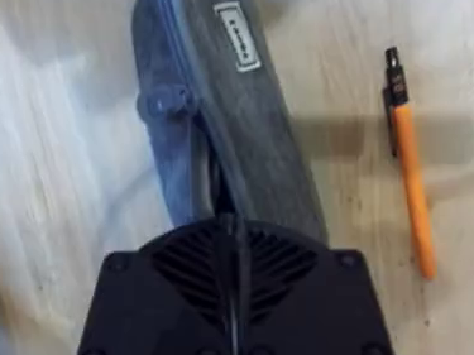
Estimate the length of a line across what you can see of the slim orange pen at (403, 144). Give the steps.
Physical size ~ 14.9 cm
Edges: (387, 48), (426, 278)
Apparent size = sqrt((426 - 387)**2 + (278 - 48)**2) = 233 px
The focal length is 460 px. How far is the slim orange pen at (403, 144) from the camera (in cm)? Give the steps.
Depth = focal length * physical size / apparent size = 460 * 14.9 / 233 = 29.4 cm
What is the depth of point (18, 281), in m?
0.34
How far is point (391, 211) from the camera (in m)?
0.30
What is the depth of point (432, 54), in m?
0.28
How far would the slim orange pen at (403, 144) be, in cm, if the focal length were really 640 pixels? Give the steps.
Depth = focal length * physical size / apparent size = 640 * 14.9 / 233 = 40.9 cm
